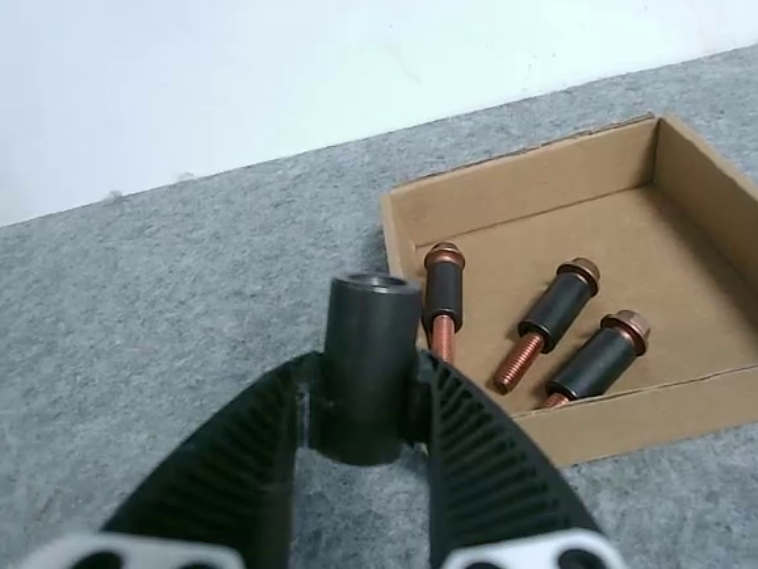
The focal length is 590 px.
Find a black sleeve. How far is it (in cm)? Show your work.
Pixel: (369, 333)
Edges: (320, 363), (413, 375)
Size in pixels = √((413 - 320)² + (375 - 363)²) = 94 px
Physical size ≈ 2.0 cm
Depth = focal length · physical size / size in pixels = 590 · 2.0 / 94 = 12.6 cm
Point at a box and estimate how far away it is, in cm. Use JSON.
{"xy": [735, 221], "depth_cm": 25.4}
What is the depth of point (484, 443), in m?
0.097
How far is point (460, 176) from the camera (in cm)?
30.5
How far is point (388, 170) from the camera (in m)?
0.408
